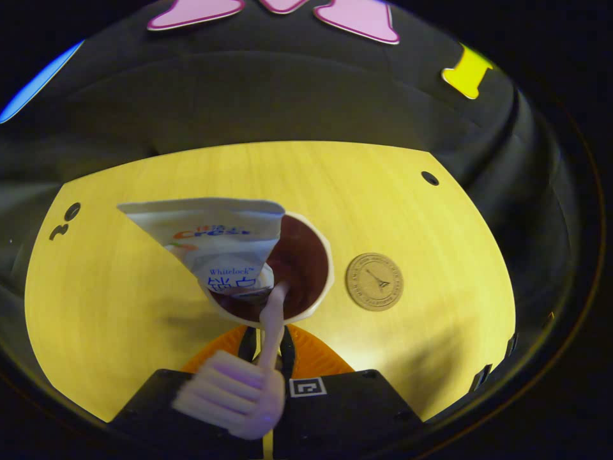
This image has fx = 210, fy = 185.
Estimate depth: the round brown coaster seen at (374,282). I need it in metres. 0.259
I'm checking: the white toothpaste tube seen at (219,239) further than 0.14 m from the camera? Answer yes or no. no
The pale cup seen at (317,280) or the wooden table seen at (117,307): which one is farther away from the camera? wooden table
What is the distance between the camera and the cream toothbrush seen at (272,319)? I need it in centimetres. 10.3
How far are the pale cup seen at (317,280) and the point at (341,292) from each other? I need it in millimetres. 142
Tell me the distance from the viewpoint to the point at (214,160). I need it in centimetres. 34.1
